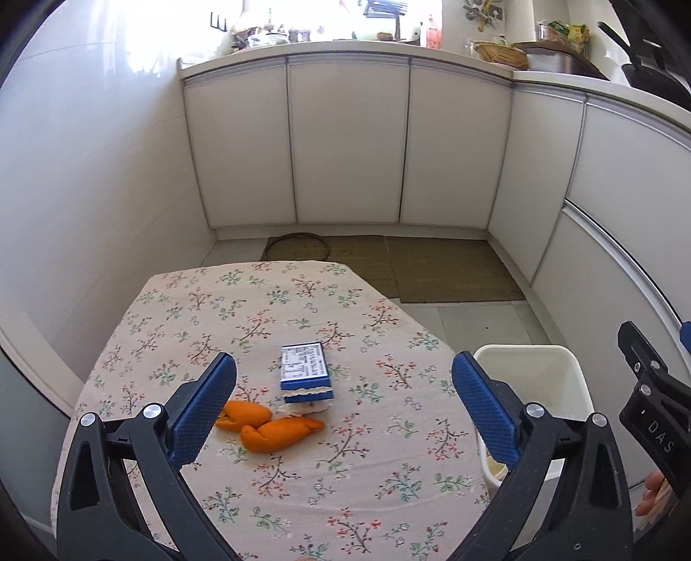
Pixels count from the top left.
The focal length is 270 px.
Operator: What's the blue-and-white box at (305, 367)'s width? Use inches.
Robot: approx. 2.2 in
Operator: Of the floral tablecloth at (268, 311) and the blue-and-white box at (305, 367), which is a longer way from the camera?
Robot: the floral tablecloth
